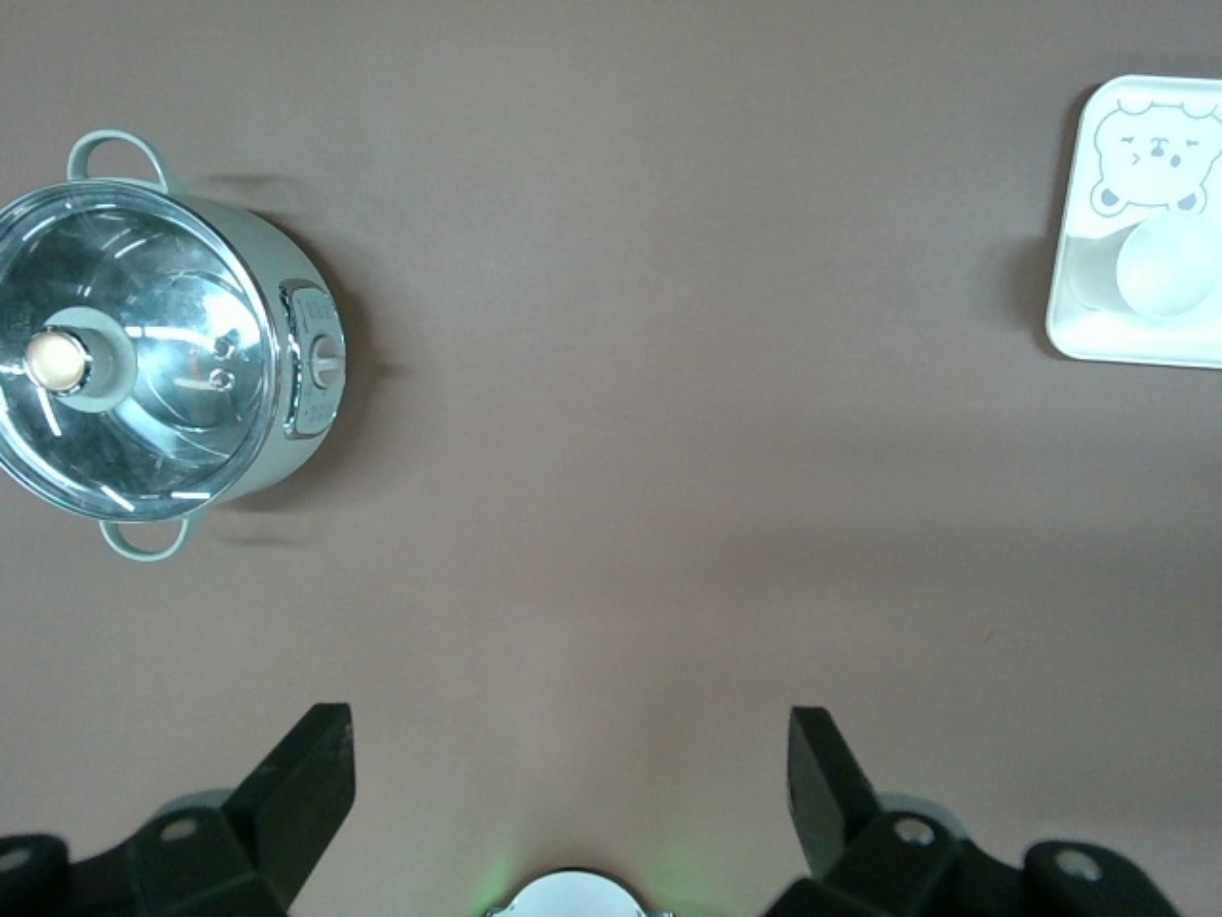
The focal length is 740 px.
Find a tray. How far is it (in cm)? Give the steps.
Pixel: (1070, 287)
Endpoints: (1133, 75), (1133, 363)
Size in pixels = 363 - 75 = 288 px
True size ≈ 22.6 cm
Distance from the camera = focal length × true size / size in pixels = 740 × 22.6 / 288 = 58.1 cm
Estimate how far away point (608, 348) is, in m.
0.641
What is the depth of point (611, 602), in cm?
68.3
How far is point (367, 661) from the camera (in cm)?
70.5
